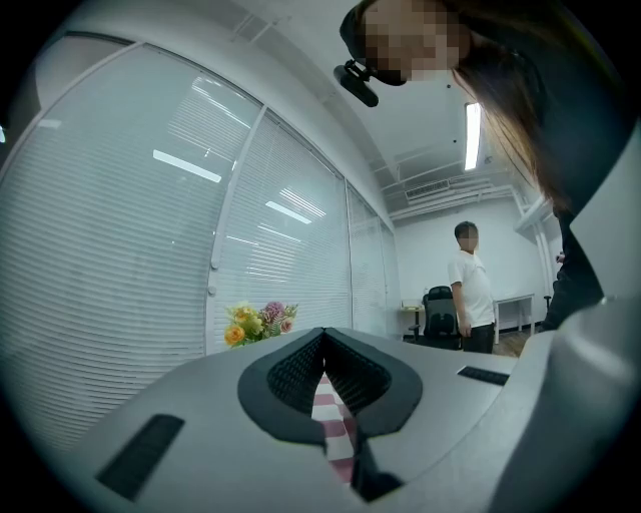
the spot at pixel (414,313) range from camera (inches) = 102
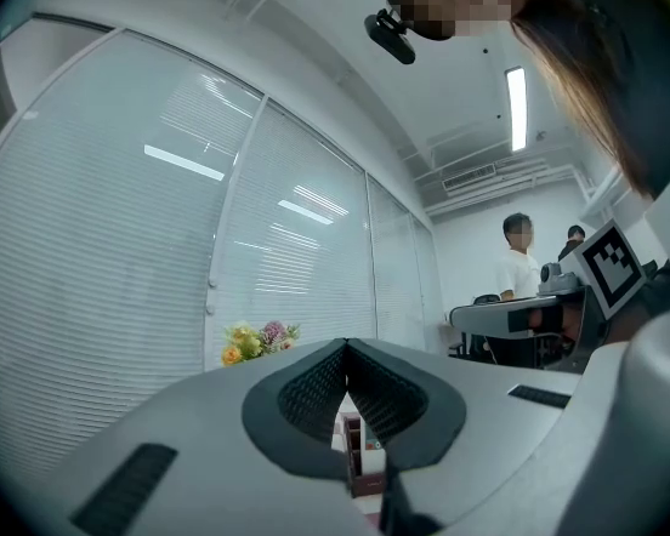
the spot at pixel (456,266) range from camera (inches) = 109
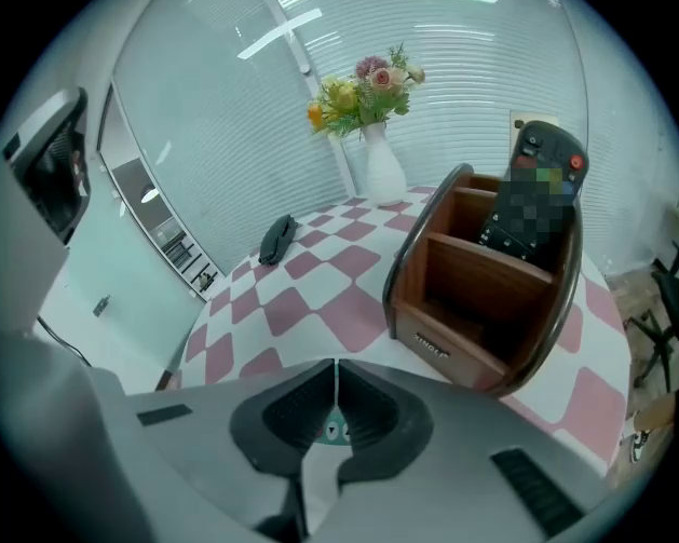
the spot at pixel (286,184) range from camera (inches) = 24
